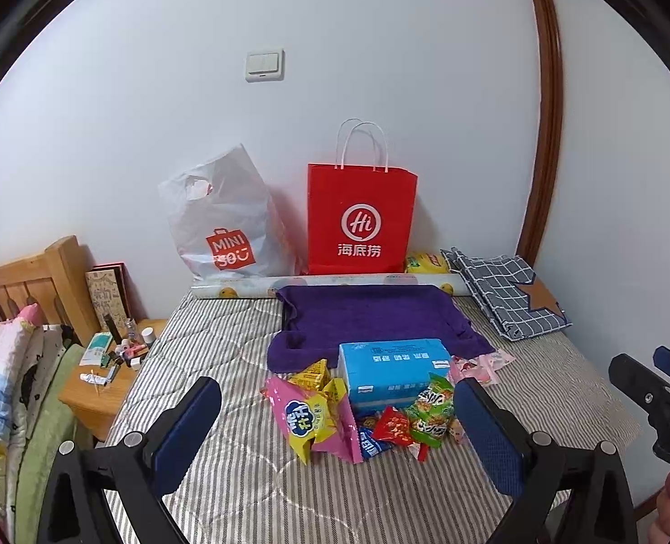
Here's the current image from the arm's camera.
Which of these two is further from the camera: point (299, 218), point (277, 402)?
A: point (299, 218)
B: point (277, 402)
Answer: A
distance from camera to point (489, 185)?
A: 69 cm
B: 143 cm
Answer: A
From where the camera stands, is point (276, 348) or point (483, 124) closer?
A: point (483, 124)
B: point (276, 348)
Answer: B
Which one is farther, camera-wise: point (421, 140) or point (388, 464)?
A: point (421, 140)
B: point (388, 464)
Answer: A
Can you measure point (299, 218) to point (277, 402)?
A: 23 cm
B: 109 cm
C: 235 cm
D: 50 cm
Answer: D
